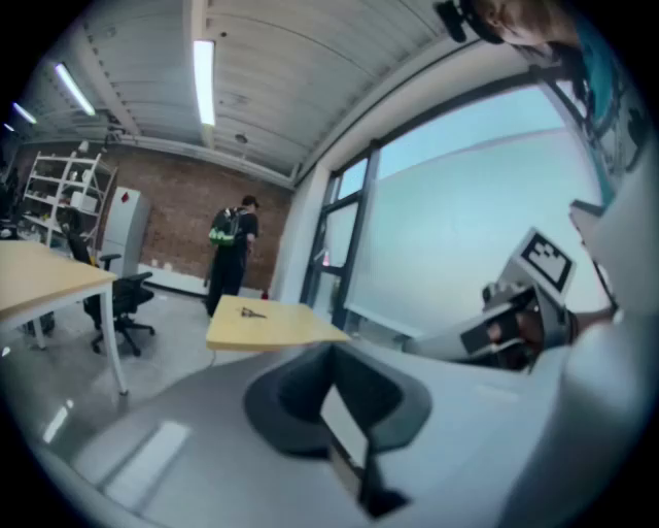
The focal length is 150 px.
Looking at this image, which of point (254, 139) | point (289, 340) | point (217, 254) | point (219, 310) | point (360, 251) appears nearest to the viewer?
point (289, 340)

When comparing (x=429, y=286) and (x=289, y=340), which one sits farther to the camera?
(x=429, y=286)

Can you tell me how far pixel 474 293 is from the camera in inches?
25.25

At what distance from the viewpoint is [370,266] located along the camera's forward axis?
1359 millimetres

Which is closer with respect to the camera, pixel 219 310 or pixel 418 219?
pixel 219 310

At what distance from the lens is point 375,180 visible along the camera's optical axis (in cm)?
149.5

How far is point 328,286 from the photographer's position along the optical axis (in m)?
2.032

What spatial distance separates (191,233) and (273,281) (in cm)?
181.6

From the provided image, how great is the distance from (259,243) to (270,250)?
0.792ft

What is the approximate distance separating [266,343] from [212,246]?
2.835m

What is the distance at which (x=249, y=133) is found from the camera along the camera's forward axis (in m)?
1.981

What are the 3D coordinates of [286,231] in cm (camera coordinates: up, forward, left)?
(60.9, 289.3, 84.1)

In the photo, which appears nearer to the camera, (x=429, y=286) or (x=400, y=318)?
(x=429, y=286)

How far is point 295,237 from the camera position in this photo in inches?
85.88

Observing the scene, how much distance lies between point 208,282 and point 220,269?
1181 mm

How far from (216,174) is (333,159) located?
2.288 m

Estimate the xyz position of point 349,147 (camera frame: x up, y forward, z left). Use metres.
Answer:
(1.543, 1.795, -0.255)

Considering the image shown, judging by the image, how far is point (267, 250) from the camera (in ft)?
9.862

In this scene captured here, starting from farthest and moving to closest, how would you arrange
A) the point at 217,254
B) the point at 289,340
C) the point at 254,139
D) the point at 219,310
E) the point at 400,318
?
the point at 254,139 → the point at 217,254 → the point at 400,318 → the point at 219,310 → the point at 289,340

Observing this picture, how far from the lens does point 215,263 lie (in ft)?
5.460

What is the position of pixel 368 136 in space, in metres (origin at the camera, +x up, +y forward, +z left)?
(1.522, 1.539, -0.452)

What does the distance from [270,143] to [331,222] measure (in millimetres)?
1827

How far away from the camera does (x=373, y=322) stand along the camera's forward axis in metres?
1.208
